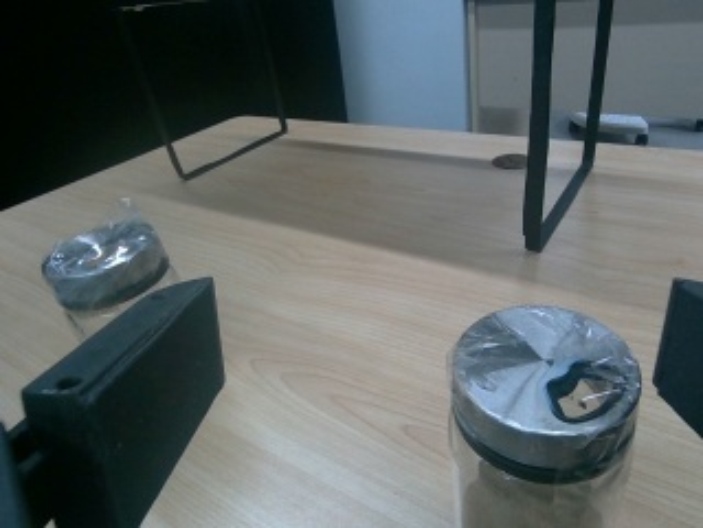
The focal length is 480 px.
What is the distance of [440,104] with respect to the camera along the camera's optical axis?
6.316 ft

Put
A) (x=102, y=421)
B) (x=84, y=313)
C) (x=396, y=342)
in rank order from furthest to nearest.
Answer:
(x=396, y=342) → (x=84, y=313) → (x=102, y=421)

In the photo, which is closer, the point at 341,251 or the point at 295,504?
the point at 295,504

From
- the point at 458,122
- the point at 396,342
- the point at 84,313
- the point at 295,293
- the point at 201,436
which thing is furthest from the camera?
the point at 458,122

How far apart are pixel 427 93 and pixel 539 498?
6.494 feet

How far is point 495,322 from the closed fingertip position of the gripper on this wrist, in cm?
4.4

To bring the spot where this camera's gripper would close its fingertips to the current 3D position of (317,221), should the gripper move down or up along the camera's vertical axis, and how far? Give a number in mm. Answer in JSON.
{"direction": "up", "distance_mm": 54}

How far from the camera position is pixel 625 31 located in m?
1.415

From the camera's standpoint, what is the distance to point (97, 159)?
1184 millimetres

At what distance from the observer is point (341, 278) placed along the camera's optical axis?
42.8 centimetres

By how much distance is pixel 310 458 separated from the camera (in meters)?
0.270

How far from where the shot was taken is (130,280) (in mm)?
229

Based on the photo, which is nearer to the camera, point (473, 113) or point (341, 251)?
point (341, 251)

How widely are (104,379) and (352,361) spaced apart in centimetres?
27.2

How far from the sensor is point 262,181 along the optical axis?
2.190 feet

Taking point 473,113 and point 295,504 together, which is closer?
point 295,504

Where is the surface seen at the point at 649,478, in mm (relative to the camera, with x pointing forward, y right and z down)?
(223, 148, 107)

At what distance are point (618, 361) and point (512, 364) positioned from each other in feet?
0.096

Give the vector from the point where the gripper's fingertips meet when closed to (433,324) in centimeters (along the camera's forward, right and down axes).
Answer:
(23.9, 4.2, 3.8)

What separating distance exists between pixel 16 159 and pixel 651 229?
1.179 m

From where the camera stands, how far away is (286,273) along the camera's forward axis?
1.470 ft

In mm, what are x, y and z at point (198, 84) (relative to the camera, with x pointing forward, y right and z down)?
(1329, -407, -483)

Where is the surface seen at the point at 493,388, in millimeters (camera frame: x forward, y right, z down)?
(126, 38, 34)

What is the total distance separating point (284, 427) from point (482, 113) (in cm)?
186.0

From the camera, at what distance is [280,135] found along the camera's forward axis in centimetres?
85.4

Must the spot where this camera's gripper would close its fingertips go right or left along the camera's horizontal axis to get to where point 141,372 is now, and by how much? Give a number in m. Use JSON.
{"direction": "left", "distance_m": 0.050}

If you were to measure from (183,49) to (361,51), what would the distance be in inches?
37.50
